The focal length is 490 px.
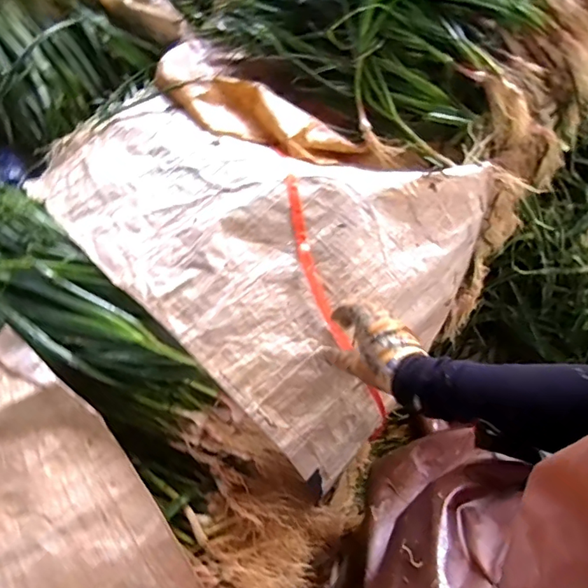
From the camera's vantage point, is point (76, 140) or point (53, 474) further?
point (76, 140)

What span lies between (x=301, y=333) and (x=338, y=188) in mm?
218

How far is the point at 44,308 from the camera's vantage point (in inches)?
25.62

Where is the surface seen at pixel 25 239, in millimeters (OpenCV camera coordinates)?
(-403, -82, 731)

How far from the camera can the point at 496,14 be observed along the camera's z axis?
0.88 metres

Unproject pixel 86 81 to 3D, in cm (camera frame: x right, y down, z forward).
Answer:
(-43.7, -44.6, 102.2)

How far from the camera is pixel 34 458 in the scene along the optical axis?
1.951 feet

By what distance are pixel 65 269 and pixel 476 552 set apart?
58.0 cm

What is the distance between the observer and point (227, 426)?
0.60 m

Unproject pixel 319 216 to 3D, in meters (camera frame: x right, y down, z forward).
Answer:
(0.035, -0.109, 0.680)

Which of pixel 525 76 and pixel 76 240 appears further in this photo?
pixel 525 76

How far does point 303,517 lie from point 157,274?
379mm

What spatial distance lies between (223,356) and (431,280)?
0.33 meters

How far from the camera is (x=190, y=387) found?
0.63m

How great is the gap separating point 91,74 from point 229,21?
32.5 centimetres

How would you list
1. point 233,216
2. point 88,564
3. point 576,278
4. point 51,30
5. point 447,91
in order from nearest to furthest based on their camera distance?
point 88,564
point 233,216
point 447,91
point 51,30
point 576,278

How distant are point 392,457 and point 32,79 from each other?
945 mm

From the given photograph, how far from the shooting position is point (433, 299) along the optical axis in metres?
0.73

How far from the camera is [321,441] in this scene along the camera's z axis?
0.61 m

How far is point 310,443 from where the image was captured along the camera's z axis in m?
0.60

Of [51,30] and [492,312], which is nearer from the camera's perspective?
[51,30]

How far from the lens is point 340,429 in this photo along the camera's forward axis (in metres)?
0.63

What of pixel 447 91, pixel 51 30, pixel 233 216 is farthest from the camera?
pixel 51 30
